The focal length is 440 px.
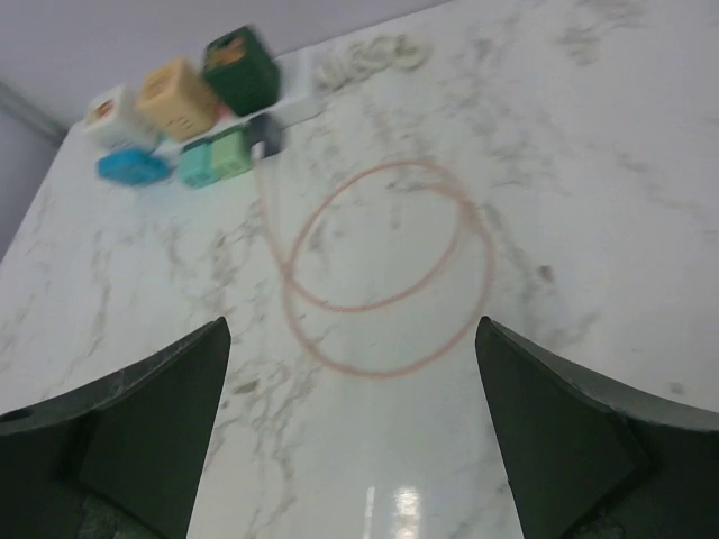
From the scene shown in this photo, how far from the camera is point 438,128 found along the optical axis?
0.38m

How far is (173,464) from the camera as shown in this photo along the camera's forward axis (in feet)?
0.34

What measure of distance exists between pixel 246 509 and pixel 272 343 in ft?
0.39

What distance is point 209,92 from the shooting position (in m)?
0.47

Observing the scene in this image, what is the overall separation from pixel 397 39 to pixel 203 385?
0.44 metres

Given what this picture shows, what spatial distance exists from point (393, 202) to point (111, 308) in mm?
320

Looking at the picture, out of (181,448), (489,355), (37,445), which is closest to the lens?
(37,445)

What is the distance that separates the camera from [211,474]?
0.33 m

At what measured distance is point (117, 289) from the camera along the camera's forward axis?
472 mm

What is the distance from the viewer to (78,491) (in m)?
0.07

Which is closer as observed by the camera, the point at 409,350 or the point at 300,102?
the point at 409,350

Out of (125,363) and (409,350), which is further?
(125,363)

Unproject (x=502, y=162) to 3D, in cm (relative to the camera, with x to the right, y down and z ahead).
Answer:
(11.3, -8.4, 34.2)

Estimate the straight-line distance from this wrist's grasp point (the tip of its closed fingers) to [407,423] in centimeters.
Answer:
16.1

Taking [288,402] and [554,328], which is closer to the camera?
[554,328]

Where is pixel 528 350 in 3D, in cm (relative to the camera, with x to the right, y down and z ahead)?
(4.4, 2.1, 11.3)

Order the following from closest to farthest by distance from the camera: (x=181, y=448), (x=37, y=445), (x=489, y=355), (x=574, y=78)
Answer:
(x=37, y=445) → (x=181, y=448) → (x=489, y=355) → (x=574, y=78)

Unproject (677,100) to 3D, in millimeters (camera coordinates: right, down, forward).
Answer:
(225, -119, 304)

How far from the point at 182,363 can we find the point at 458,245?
0.818 ft

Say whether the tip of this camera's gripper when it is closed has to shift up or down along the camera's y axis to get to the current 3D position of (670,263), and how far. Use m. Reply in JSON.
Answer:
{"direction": "up", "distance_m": 0.025}

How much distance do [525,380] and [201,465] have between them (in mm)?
92

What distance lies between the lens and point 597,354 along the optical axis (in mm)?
257

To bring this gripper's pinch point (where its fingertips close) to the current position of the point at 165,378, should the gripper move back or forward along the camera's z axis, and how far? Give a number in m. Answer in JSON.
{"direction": "back", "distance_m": 0.047}

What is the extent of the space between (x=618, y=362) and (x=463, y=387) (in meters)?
0.09

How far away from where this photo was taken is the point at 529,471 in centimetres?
10.5

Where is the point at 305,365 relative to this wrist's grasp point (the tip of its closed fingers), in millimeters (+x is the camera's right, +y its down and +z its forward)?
(-38, 52, 186)

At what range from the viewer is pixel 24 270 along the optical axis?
57.4 cm
